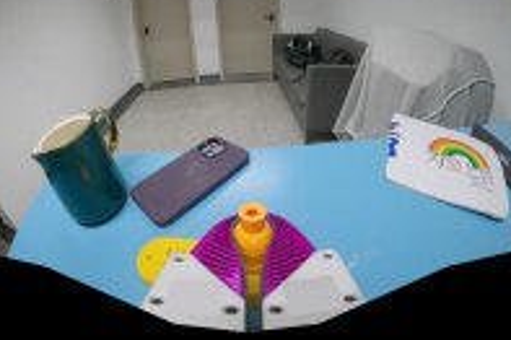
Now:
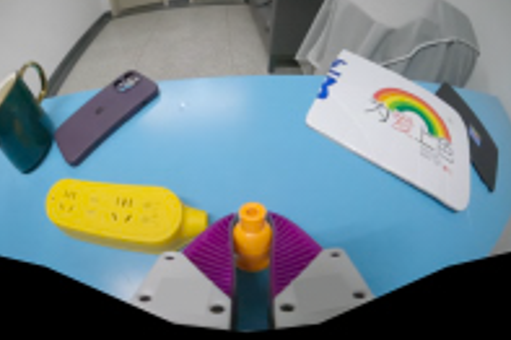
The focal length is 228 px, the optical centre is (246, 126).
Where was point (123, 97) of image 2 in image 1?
[213, 162]
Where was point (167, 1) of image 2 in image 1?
[198, 77]
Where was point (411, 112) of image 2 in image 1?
[458, 155]
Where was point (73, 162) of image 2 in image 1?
[162, 222]
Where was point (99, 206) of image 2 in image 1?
hidden
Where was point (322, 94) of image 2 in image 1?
[392, 153]
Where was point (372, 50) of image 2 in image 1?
[410, 110]
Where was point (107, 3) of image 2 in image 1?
[139, 74]
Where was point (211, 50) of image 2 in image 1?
[246, 127]
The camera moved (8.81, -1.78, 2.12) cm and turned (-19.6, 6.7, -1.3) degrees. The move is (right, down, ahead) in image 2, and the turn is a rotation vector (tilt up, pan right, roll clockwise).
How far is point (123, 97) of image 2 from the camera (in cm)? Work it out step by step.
Same point in image 1: (213, 162)
Lens distortion: too large to triangulate
Depth by eye ≈ 27.9 cm
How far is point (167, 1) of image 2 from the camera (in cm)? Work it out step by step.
Same point in image 1: (198, 77)
Lens distortion: too large to triangulate
Depth by eye ≈ 279.5 cm
